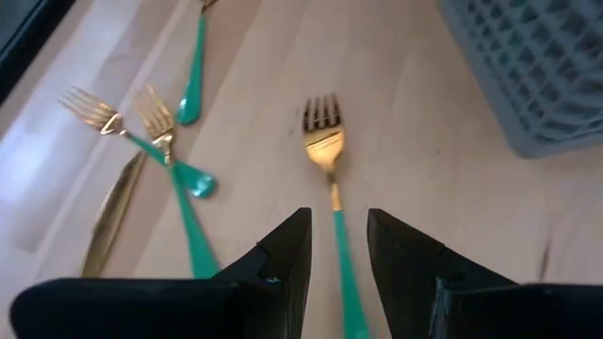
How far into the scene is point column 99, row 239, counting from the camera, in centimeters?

approx. 22.7 cm

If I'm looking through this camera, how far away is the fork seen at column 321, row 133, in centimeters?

approx. 19.9 cm

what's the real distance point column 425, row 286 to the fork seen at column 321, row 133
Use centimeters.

approx. 14.6 cm

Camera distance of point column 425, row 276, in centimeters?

approx. 6.2 cm

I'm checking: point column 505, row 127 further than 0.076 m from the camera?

yes

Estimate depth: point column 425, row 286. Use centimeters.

approx. 6.2 cm

